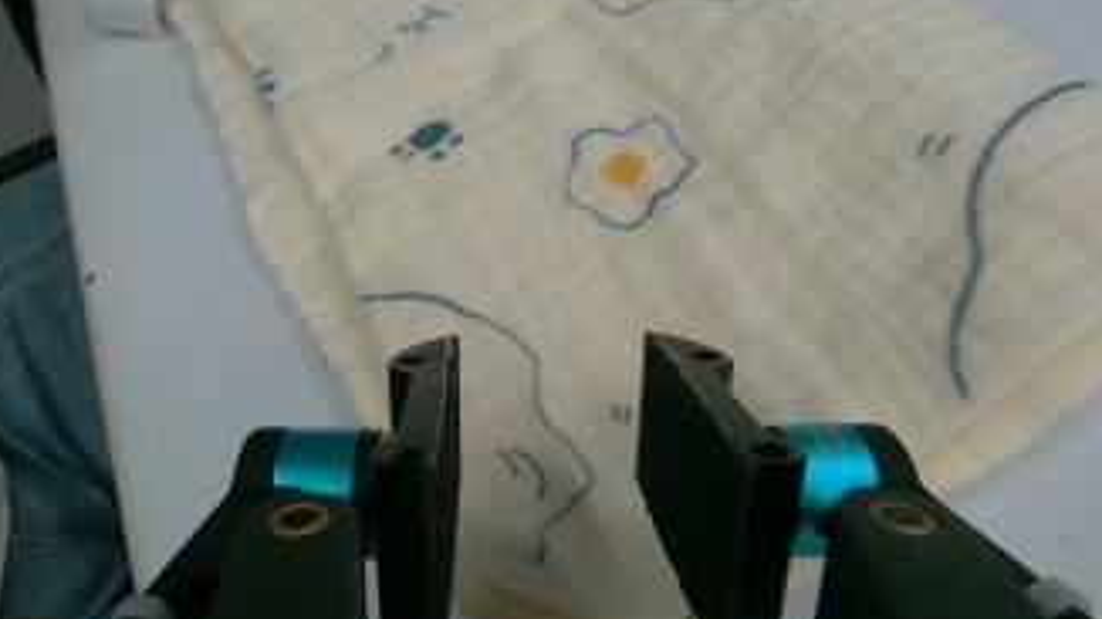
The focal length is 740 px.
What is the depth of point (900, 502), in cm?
6.8
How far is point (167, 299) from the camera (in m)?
0.176
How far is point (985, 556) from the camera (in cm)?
6.1
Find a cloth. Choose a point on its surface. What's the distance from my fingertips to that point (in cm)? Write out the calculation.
Where the fingertips would meet: pixel (534, 414), depth ~ 11.2 cm
Cloth: pixel (762, 160), depth ~ 15.4 cm
Ahead = object depth - fingertip depth = 15.4 - 11.2 = 4.2 cm
Right of the fingertips ~ 5.1 cm
Down from the fingertips ~ -5.1 cm
Total distance = sqrt(ahead**2 + right**2 + down**2) = sqrt(4.2**2 + 5.1**2 + (-5.1)**2) = 8.3 cm
